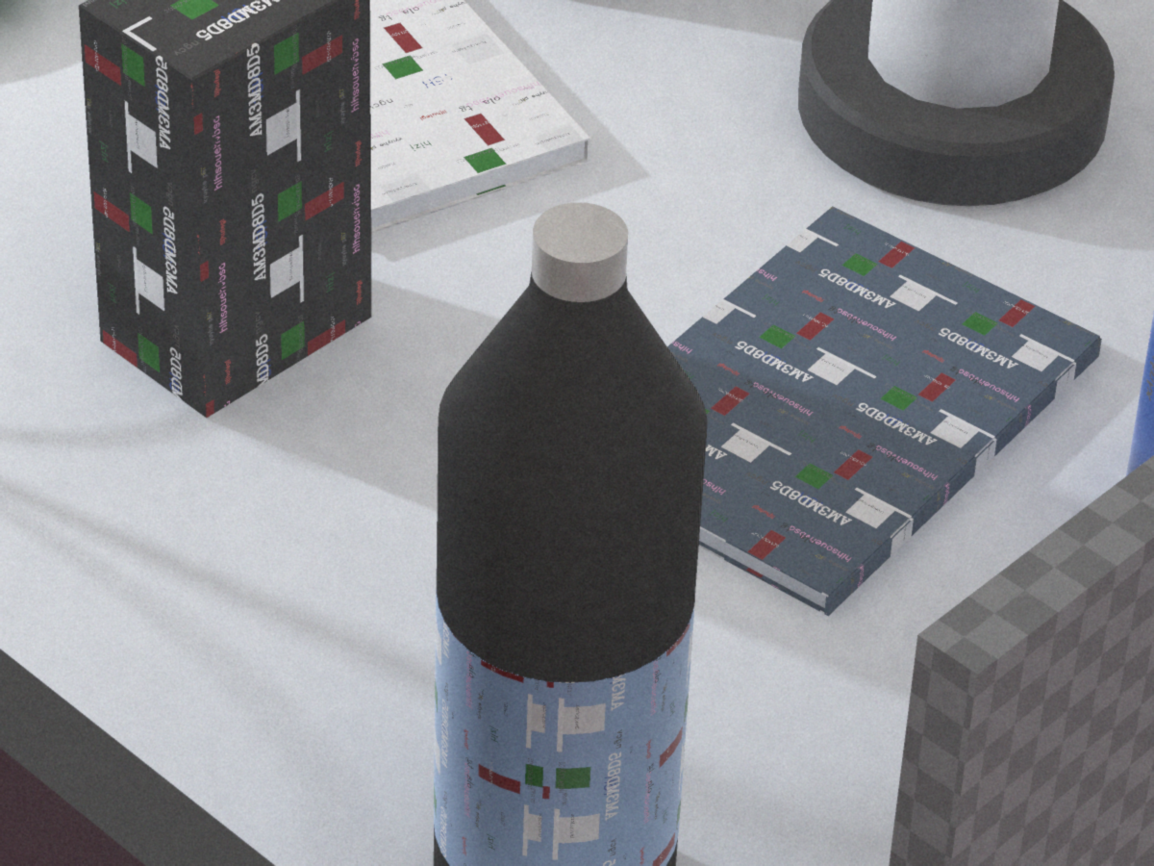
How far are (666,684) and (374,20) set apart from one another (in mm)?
572

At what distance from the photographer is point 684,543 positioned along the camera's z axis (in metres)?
1.29

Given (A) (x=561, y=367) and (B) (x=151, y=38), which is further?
(B) (x=151, y=38)

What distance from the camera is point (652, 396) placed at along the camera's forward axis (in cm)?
125.8

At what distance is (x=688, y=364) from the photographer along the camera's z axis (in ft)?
5.41

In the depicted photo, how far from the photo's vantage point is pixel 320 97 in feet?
5.18

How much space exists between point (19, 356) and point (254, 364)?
4.03 inches

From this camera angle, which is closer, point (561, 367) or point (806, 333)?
point (561, 367)

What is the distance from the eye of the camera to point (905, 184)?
68.66 inches

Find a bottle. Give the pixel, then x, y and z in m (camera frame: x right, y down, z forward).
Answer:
[565, 571], at (-0.004, 0.044, 1.272)

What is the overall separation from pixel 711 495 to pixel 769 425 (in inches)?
1.95

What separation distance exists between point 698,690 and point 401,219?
1.012 ft

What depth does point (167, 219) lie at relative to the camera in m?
1.58

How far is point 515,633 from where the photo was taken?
129.6 cm

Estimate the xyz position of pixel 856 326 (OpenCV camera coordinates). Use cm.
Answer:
(11.8, -4.5, 167.0)

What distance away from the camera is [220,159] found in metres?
1.55

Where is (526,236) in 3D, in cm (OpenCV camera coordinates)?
(-2.2, -8.6, 172.6)

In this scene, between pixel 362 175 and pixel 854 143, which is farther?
pixel 854 143
